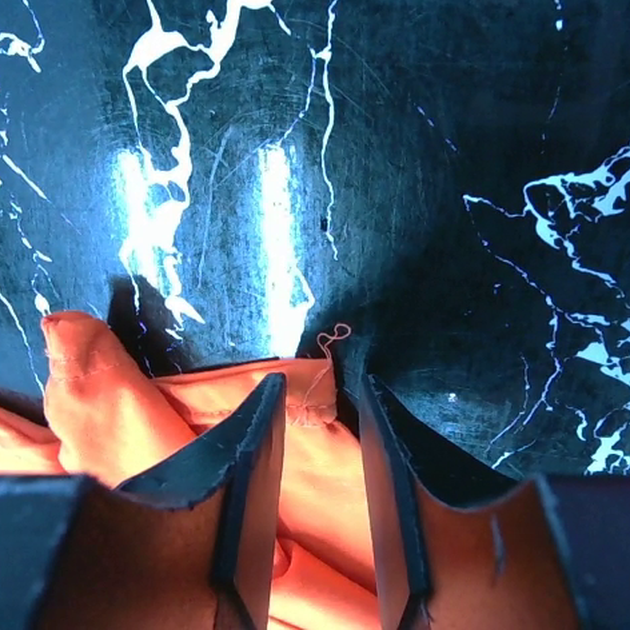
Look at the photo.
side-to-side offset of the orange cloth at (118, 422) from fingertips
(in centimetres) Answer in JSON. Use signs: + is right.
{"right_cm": -6.5}
